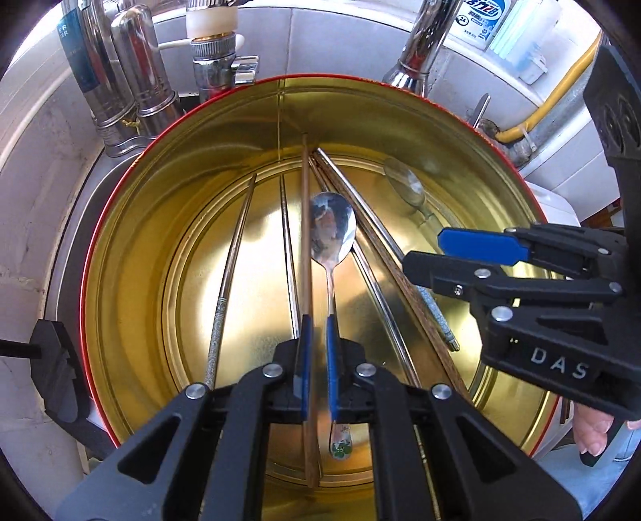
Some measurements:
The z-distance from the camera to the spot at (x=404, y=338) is 0.16 meters.
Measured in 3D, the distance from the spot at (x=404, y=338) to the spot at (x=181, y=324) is 0.15 meters.
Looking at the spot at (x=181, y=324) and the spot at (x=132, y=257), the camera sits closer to the spot at (x=132, y=257).
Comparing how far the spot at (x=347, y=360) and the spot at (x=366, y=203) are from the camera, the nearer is the spot at (x=347, y=360).
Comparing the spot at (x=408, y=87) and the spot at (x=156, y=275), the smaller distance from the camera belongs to the spot at (x=156, y=275).
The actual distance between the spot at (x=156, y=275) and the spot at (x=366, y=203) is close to 0.16 meters.
